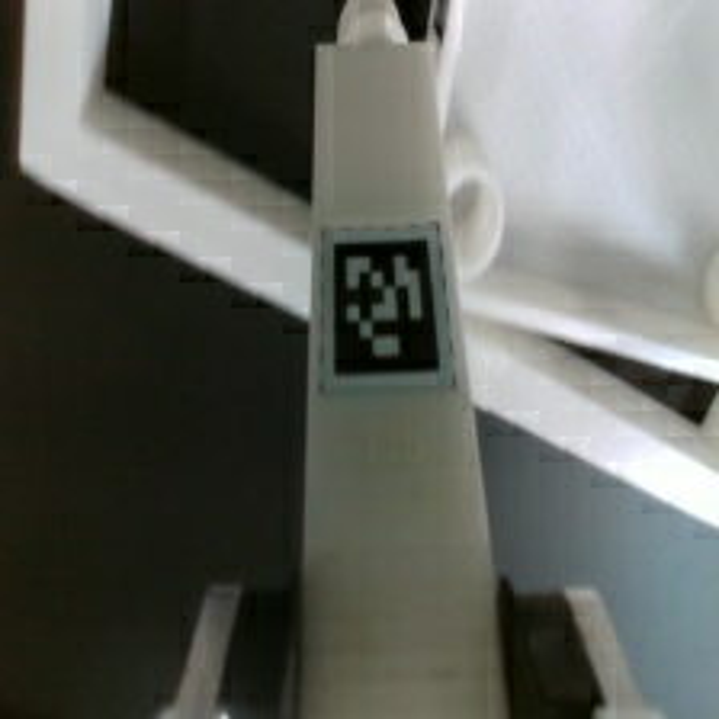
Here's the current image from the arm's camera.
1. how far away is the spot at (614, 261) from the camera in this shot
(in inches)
10.8 in or so.
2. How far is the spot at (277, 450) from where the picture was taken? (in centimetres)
Somewhere near 30.0 cm.
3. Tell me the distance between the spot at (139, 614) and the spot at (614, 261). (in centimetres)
Close to 31.1 cm.
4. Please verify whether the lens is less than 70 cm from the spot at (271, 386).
Yes
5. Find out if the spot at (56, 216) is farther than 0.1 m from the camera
Yes
